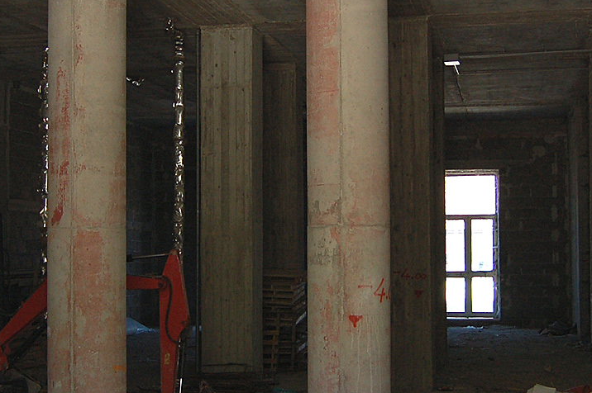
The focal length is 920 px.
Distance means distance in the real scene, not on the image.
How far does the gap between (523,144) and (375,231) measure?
577 inches

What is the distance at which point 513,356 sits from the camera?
50.5ft

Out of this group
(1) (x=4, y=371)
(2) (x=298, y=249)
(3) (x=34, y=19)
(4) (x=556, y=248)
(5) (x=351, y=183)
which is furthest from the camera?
(4) (x=556, y=248)

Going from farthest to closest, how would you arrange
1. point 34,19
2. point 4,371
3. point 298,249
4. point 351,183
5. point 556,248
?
point 556,248
point 298,249
point 34,19
point 4,371
point 351,183

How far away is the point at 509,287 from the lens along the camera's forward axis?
21.2 metres

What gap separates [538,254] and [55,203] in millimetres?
15352

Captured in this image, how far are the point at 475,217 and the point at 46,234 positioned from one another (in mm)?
15171

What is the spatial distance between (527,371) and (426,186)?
10.7ft

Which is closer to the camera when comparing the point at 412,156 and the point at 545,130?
the point at 412,156

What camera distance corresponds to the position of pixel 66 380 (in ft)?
25.2

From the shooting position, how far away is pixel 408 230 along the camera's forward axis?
12276 mm

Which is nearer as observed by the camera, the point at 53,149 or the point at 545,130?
the point at 53,149

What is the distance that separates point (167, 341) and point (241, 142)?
14.4ft

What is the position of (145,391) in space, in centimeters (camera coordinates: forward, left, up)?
(1096, 180, -234)

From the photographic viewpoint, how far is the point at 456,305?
71.9 feet

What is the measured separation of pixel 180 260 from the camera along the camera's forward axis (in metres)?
8.91

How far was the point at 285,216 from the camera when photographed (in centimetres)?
1465

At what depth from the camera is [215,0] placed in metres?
11.3

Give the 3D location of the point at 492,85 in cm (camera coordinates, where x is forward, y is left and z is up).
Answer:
(1738, -370, 210)

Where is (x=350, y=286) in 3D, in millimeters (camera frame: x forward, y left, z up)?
(7353, -431, -723)

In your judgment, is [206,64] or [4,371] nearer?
[4,371]

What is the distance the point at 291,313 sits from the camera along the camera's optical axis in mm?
13439

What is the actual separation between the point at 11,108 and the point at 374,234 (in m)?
10.7
